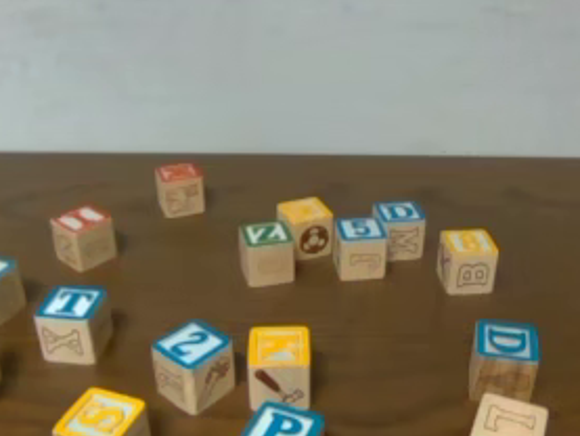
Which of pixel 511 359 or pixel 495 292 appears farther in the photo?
pixel 495 292

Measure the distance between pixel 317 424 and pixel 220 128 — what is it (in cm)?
38.1

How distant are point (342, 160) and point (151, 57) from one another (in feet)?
0.617

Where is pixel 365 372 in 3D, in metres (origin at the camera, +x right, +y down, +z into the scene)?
(0.042, 0.084, 0.367)

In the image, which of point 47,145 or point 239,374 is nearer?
point 239,374

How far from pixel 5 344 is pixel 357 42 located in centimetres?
37.0

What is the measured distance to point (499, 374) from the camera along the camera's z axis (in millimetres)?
333

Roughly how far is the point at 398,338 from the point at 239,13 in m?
0.322

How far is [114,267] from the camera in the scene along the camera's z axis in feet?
1.514

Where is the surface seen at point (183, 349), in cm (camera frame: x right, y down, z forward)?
(-5.2, 6.5, 33.7)

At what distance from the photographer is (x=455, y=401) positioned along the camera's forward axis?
346 mm

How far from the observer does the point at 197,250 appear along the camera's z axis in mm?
481

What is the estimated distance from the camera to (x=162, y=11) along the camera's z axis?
58.0 cm

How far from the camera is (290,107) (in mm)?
614

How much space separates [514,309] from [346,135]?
261mm

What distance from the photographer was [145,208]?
1.760 feet

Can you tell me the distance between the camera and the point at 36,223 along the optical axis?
515 millimetres

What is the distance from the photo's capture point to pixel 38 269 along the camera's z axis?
459 millimetres

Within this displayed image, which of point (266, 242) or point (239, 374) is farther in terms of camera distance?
point (266, 242)

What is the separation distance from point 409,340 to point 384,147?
27.6 centimetres

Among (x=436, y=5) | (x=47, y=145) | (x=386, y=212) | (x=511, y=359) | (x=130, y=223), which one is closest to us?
(x=511, y=359)

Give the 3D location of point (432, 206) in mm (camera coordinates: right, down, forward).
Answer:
(115, -9, 543)

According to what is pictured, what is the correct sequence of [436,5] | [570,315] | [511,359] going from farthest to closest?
[436,5] → [570,315] → [511,359]
